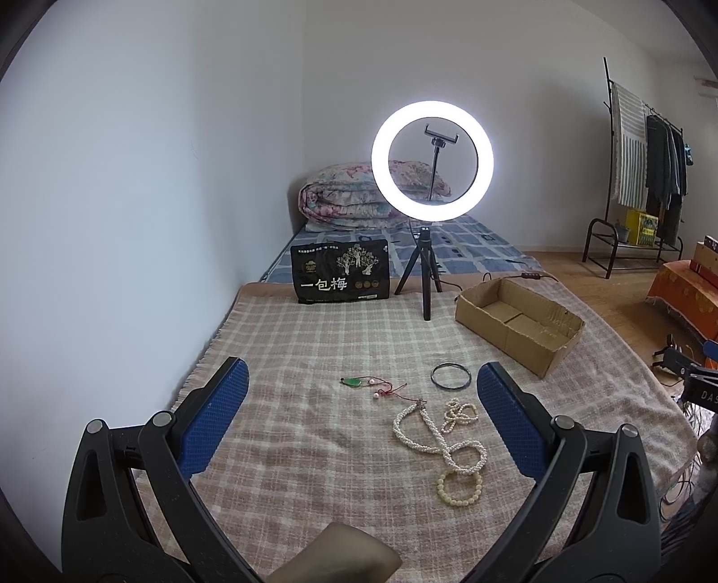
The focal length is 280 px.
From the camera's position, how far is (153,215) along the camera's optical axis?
367 mm

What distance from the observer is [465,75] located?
1.33 meters

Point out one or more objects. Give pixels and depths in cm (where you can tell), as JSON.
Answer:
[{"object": "bead bracelet", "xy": [460, 489]}, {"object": "dark bangle", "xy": [451, 376]}, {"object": "green pendant", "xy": [359, 382], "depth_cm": 43.9}, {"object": "pearl necklace", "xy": [438, 439]}, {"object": "checked blanket", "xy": [314, 341], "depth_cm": 54.3}]

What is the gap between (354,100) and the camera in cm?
145.4

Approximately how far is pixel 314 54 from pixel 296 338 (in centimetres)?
174.1

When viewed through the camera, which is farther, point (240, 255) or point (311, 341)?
point (240, 255)

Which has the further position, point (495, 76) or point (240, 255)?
point (495, 76)

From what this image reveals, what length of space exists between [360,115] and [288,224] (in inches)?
34.39

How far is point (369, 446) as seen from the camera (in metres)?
0.32

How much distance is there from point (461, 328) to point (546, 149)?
1.85 m

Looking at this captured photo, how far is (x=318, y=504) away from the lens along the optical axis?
9.77 inches

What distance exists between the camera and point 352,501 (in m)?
0.25

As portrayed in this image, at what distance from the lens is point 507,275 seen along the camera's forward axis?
0.78 meters

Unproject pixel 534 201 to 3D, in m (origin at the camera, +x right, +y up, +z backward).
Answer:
(1.304, 0.614, -1.707)

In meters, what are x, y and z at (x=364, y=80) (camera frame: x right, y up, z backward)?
(0.024, 1.267, -1.391)

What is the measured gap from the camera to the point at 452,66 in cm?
131.0

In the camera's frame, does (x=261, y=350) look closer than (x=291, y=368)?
No

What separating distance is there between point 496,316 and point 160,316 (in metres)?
0.69
